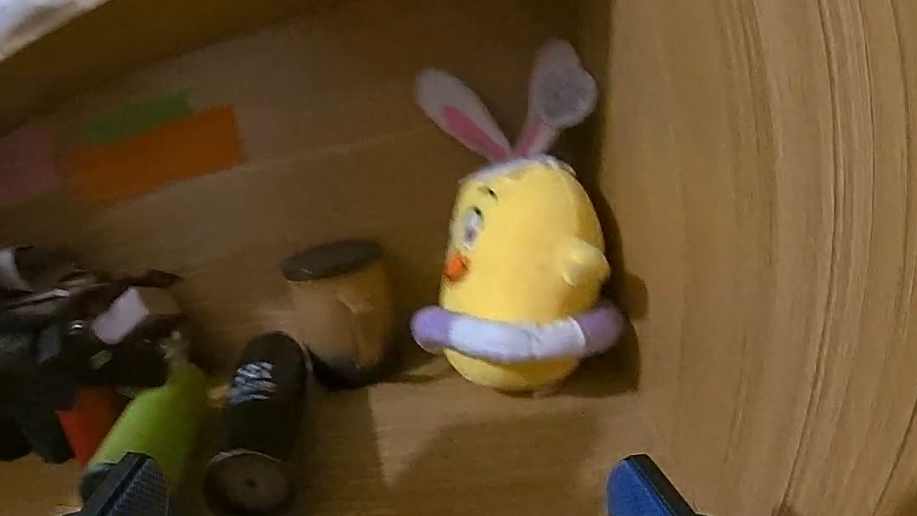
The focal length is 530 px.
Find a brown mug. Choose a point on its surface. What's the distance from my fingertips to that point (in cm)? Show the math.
Where the fingertips would meet: at (388, 458), depth: about 12.9 cm
Brown mug: at (340, 281), depth: about 42.7 cm
Ahead = object depth - fingertip depth = 42.7 - 12.9 = 29.8 cm
Right of the fingertips: about -3.7 cm
Down from the fingertips: about -6.3 cm
Straight-line distance = sqrt(ahead^2 + right^2 + down^2) = sqrt(29.8^2 + (-3.7)^2 + (-6.3)^2) = 30.7 cm
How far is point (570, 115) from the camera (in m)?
0.355
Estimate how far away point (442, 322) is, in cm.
36.4
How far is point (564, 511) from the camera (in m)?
0.276
